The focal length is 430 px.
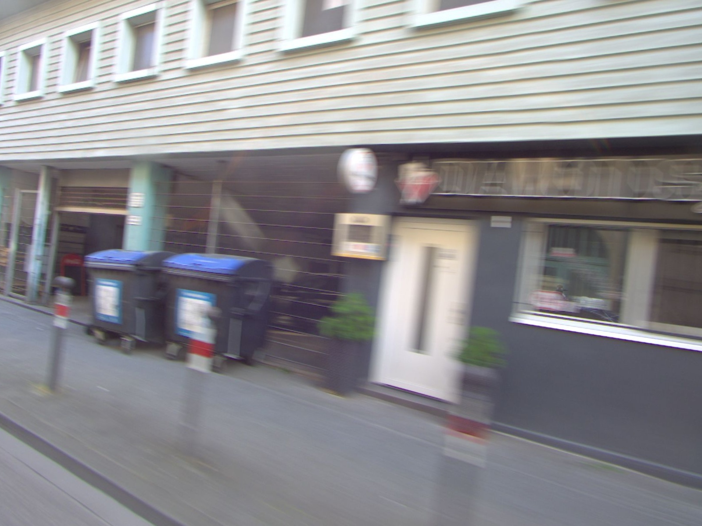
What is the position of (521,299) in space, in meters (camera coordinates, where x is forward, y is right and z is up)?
(4.63, 1.79, -0.37)

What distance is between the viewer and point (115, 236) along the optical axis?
50.9 feet

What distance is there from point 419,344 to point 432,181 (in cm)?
225

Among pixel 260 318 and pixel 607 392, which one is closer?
pixel 607 392

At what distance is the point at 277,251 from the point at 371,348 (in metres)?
14.8

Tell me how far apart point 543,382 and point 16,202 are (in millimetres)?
11876

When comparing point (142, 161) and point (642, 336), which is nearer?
point (642, 336)

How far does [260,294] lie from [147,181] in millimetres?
3546

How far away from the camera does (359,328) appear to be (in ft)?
16.9

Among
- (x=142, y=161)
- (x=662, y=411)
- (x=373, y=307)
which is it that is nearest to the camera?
(x=662, y=411)

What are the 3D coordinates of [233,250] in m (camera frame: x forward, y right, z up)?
(20.84, -5.71, 0.59)

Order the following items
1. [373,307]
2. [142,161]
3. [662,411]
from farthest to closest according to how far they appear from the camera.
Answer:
1. [142,161]
2. [373,307]
3. [662,411]

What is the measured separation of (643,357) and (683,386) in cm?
36

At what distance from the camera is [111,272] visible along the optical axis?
20.1ft

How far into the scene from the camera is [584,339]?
4313mm

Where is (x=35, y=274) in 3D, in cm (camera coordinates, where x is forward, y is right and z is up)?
(950, -711, -24)

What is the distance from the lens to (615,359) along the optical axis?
4155 millimetres

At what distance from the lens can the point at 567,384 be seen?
4368 mm

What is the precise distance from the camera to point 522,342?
15.0ft

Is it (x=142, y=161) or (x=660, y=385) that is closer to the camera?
(x=660, y=385)

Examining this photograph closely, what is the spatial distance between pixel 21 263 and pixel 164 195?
5.42m

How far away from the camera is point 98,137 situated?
789 centimetres

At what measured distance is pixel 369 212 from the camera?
5.40m
